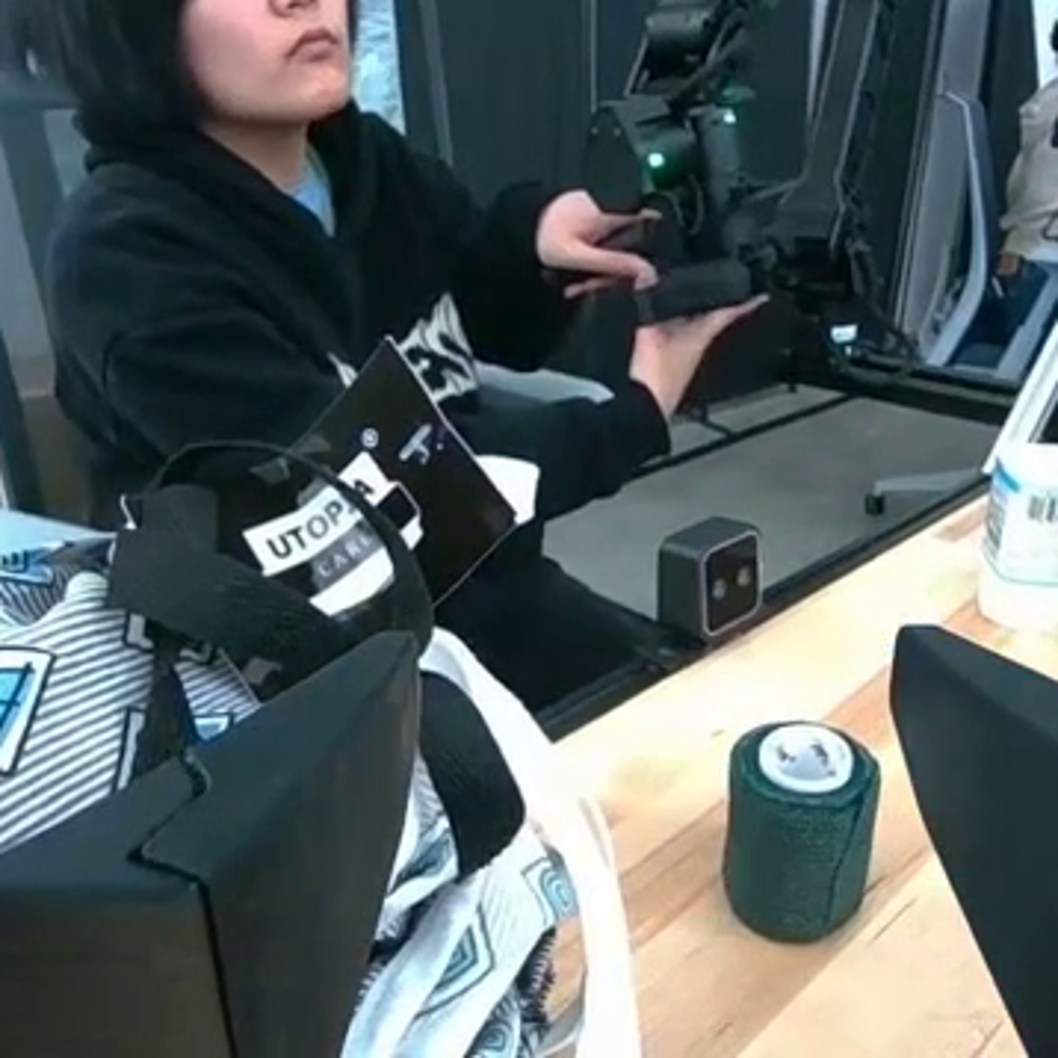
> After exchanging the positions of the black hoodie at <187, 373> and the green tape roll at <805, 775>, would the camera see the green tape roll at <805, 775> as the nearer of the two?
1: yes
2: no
2
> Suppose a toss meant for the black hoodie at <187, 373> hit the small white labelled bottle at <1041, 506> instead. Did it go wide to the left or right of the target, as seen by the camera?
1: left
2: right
2
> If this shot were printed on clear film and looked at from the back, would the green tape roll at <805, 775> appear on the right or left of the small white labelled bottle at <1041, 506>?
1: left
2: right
2
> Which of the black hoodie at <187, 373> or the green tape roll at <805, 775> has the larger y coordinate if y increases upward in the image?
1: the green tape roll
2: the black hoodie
2
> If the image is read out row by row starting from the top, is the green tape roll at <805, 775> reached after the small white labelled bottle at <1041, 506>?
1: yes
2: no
1
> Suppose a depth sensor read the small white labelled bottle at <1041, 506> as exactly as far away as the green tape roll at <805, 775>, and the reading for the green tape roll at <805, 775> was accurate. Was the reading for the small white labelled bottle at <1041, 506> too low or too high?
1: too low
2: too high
1
